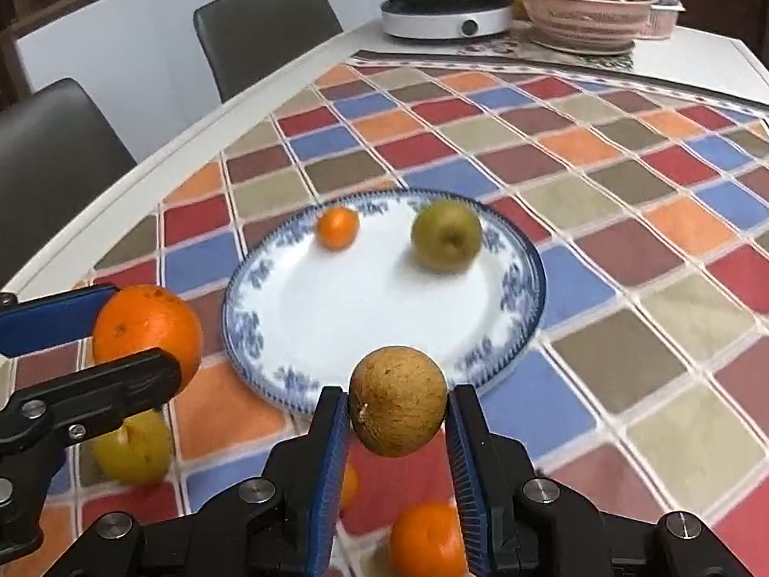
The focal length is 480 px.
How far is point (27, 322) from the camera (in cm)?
13.2
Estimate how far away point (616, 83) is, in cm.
59.9
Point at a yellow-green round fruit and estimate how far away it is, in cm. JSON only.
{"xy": [448, 228], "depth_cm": 31.3}
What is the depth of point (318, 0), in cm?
99.6
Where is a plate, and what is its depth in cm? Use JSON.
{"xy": [304, 312], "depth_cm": 32.2}
